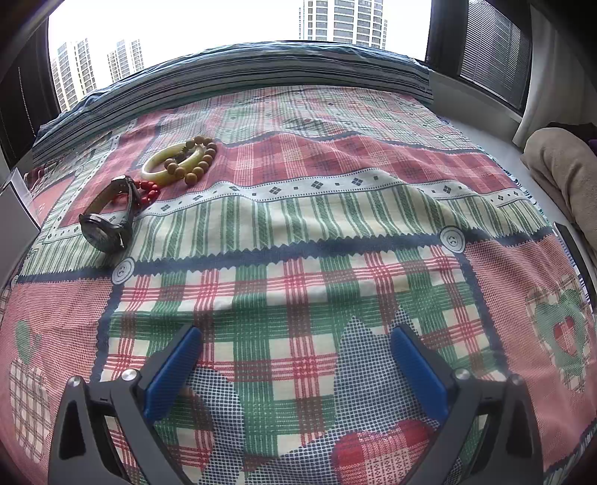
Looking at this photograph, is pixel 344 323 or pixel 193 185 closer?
pixel 344 323

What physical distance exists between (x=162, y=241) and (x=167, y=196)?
0.060 meters

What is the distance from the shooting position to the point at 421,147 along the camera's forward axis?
24.5cm

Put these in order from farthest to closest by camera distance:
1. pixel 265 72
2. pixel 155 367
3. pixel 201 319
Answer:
pixel 265 72 > pixel 201 319 > pixel 155 367

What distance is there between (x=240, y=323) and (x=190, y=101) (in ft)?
1.637

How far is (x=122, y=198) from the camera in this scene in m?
0.189

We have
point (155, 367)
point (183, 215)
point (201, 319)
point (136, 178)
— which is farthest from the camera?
point (136, 178)

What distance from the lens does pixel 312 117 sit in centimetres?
27.4

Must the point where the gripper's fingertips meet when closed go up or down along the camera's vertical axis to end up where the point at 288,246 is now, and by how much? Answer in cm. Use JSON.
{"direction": "up", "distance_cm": 4.4}

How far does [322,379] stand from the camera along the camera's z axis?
9.7 cm

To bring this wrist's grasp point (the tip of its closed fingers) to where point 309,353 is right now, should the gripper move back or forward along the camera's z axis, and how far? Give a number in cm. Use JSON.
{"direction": "back", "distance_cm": 2.4}

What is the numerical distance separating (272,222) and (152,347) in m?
0.110

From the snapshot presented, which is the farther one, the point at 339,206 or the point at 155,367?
the point at 339,206

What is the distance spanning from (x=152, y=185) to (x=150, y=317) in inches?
5.49

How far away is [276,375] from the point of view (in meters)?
0.099

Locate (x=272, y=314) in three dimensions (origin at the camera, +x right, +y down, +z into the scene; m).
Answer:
(-0.011, 0.030, 0.118)

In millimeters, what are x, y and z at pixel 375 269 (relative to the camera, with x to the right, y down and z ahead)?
(49, 7, 134)

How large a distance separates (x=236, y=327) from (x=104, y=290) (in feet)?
0.361

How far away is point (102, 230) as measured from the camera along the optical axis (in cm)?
12.4

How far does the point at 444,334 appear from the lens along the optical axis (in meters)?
0.107

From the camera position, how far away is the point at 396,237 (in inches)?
5.81

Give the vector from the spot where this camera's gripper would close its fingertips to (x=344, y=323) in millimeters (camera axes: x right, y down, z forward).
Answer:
(25, -2, -15)

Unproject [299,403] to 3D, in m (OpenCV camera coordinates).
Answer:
(0.002, 0.067, 0.090)

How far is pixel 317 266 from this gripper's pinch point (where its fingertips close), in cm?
3.4

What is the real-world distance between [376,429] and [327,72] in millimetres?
553

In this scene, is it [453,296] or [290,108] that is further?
[290,108]

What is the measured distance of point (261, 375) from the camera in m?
0.099
